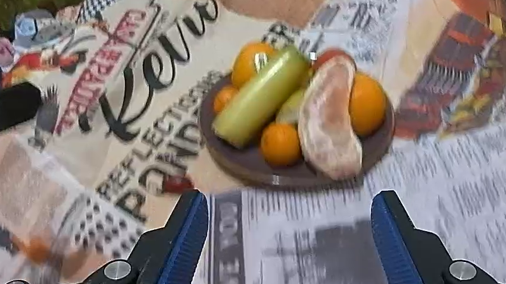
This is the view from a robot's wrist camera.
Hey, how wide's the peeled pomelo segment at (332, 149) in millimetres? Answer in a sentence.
From the image, the width of the peeled pomelo segment at (332, 149) is estimated at 43mm.
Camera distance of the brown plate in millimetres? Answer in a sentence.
In this image, the depth of the brown plate is roughly 313mm.
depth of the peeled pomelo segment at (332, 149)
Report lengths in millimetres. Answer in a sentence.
By my estimate, the peeled pomelo segment at (332, 149) is 290mm from the camera.
